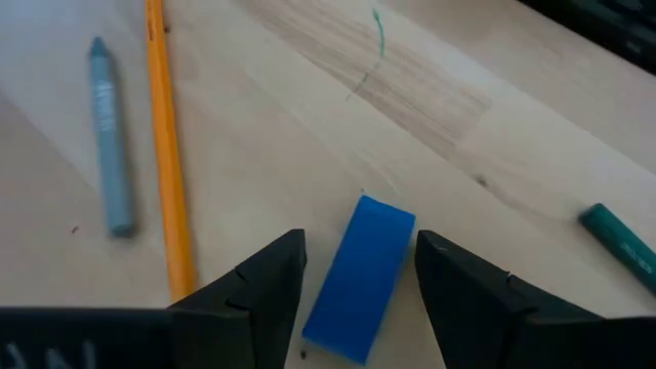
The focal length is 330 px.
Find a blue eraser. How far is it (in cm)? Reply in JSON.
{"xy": [361, 264], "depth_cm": 9.6}
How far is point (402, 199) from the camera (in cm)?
10.7
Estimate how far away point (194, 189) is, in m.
0.109
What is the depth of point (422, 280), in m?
0.095
